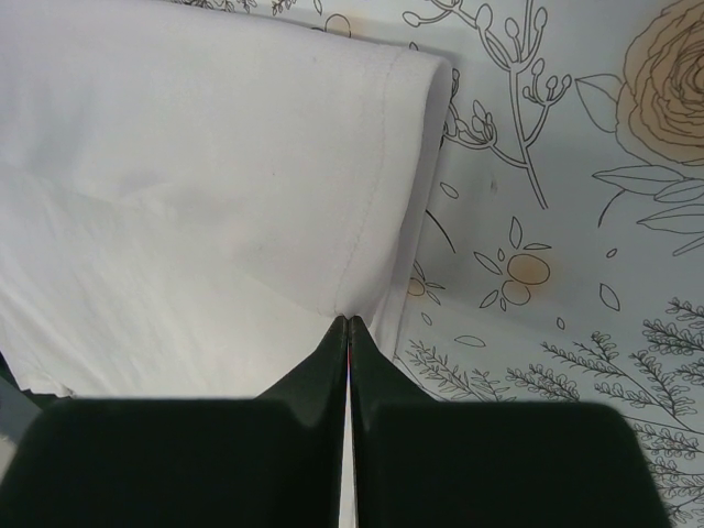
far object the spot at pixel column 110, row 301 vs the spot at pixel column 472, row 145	spot at pixel column 110, row 301
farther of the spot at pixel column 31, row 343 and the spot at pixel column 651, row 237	spot at pixel column 31, row 343
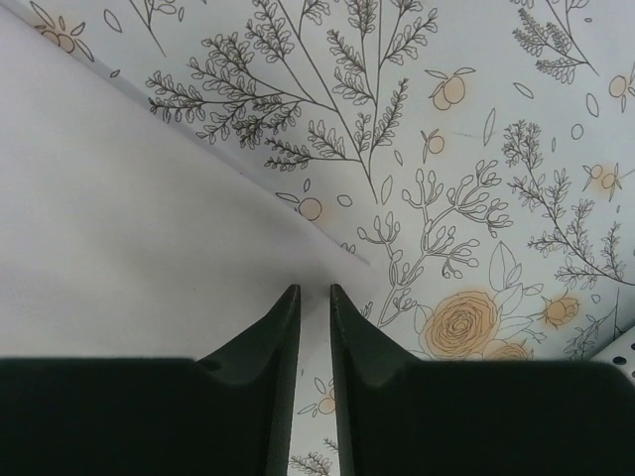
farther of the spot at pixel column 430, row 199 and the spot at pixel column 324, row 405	spot at pixel column 324, row 405
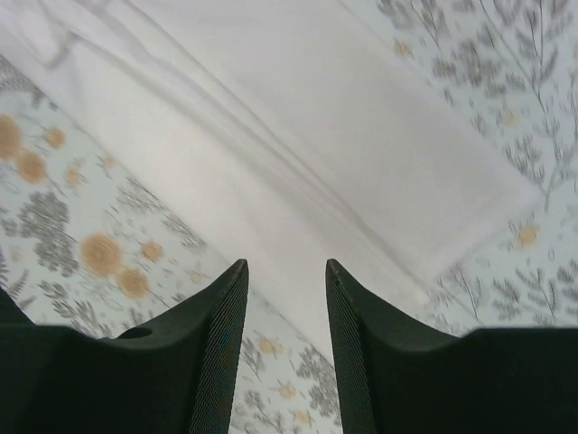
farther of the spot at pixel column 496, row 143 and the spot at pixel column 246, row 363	spot at pixel column 246, row 363
